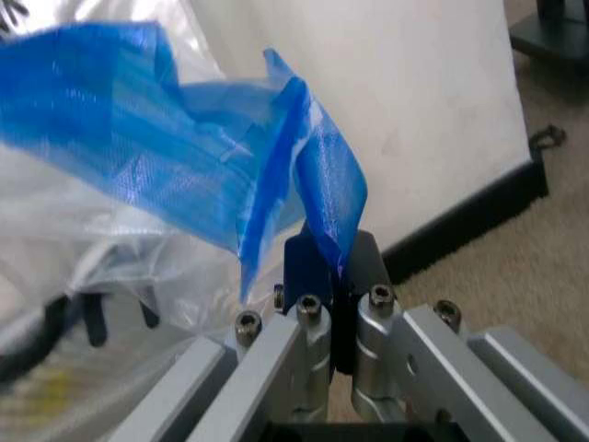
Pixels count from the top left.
[INFO] camera-to-pixel <526, 173> distance: 40.2 centimetres
[INFO] sensor-to-wall at pixel <415, 110> distance: 37.9 centimetres
[INFO] spatial distance pixel <304, 29> to the wall at pixel <415, 110>: 15.8 centimetres
[INFO] nearer the camera, pixel <406, 224> or pixel <304, 29>: pixel <304, 29>
[INFO] farthest of pixel <530, 267> and pixel <443, 178>: pixel <443, 178>
[INFO] pixel <363, 133> depth value: 38.3 centimetres
[INFO] spatial distance pixel <363, 133> to pixel <526, 173>: 23.2 centimetres
[INFO] camera range to pixel <470, 114>: 38.2 centimetres
